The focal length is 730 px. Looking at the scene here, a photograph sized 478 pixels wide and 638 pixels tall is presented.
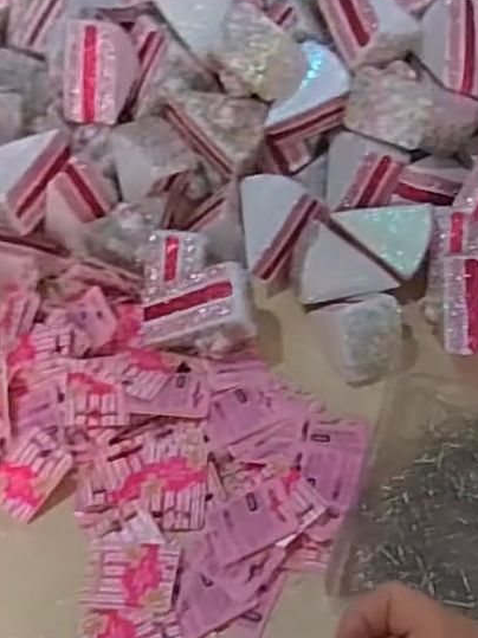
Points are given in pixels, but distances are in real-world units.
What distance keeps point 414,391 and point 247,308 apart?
6.11 inches

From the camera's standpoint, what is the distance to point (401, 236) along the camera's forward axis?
0.638 metres

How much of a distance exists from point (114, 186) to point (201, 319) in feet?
0.700

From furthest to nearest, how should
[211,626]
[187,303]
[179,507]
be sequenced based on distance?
[187,303], [179,507], [211,626]

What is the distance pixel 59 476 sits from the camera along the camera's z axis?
0.568 metres

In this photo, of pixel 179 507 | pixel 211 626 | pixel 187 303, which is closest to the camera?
pixel 211 626

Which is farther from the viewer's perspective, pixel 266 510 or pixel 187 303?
pixel 187 303

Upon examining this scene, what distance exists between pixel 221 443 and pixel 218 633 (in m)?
0.138

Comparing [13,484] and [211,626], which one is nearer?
[211,626]

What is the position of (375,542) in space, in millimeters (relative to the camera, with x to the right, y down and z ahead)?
(98, 161, 509)

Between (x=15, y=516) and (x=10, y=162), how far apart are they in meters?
0.319

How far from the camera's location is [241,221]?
68.3cm

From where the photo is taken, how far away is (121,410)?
1.903 ft

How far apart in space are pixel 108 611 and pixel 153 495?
0.086 m

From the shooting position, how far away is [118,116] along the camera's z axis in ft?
2.555

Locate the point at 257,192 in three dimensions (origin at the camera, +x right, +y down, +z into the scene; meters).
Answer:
(0.019, -0.111, 0.666)

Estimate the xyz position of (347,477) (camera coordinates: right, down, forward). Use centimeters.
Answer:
(8.1, 11.9, 53.5)

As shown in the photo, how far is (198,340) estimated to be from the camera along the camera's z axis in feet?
1.969

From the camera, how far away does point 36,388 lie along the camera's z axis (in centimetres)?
59.9

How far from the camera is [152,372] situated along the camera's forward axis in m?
0.604

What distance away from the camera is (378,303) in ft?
1.895

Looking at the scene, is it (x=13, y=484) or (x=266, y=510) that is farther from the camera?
(x=13, y=484)

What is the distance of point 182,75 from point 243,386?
0.335 metres
